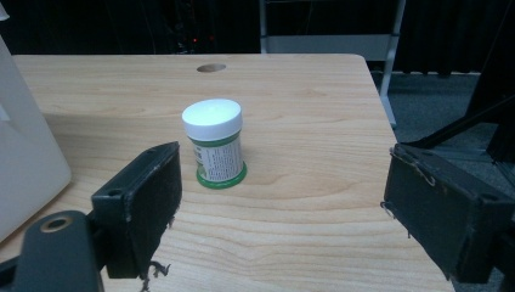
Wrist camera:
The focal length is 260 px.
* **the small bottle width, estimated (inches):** 1.2
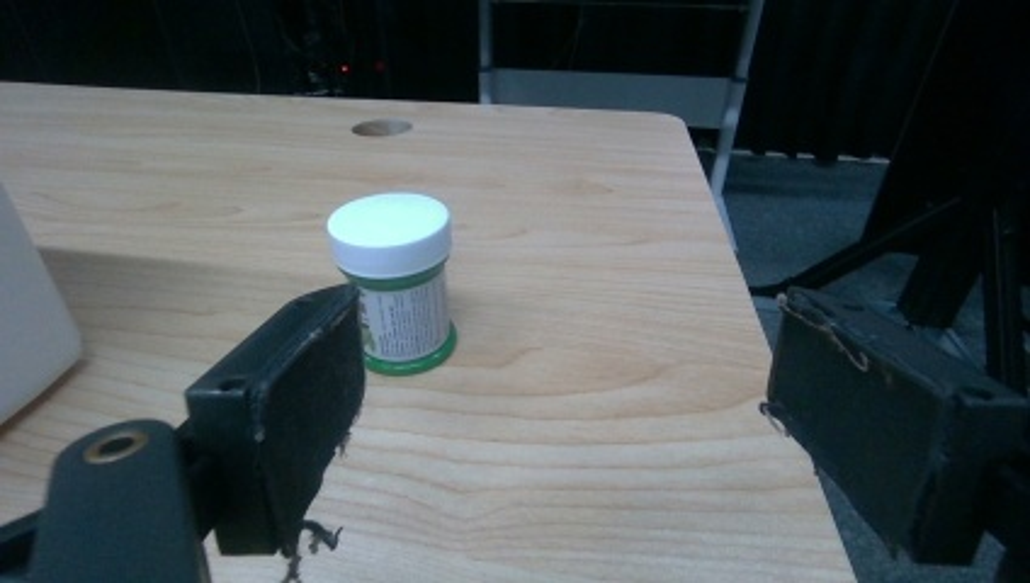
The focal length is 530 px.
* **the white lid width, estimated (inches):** 1.4
